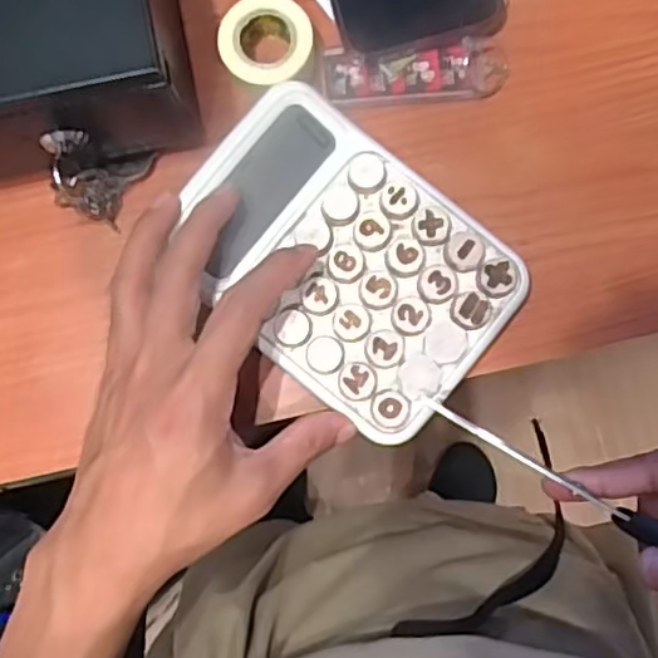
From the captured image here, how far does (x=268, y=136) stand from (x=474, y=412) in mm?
947

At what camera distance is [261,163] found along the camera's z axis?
35.2 cm

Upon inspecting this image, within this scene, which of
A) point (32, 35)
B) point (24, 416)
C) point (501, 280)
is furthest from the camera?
point (24, 416)

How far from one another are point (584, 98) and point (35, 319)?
0.975 ft

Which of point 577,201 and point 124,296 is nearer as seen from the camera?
point 124,296

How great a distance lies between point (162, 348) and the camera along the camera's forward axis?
0.992 feet

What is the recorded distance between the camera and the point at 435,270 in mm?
339

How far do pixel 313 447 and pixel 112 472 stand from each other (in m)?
0.086

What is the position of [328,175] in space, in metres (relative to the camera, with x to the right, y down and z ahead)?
(0.000, -0.073, 0.352)

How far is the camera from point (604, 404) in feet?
4.076

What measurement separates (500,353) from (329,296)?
0.089 meters

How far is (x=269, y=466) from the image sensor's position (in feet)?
1.044

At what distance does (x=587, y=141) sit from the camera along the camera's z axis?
375 millimetres

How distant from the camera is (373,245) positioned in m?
0.344

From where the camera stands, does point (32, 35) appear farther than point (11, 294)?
No

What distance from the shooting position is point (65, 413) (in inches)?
14.51

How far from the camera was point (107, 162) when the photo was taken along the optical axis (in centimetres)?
36.7

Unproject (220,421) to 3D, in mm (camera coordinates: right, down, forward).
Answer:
(-43, 37, 298)

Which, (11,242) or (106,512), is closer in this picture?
(106,512)

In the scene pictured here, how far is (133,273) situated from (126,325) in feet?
0.076

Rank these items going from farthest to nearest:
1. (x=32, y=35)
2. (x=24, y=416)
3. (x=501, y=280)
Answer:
1. (x=24, y=416)
2. (x=501, y=280)
3. (x=32, y=35)

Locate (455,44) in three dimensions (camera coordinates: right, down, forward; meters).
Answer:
(0.063, -0.141, 0.368)

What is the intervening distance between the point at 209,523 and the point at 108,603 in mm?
49
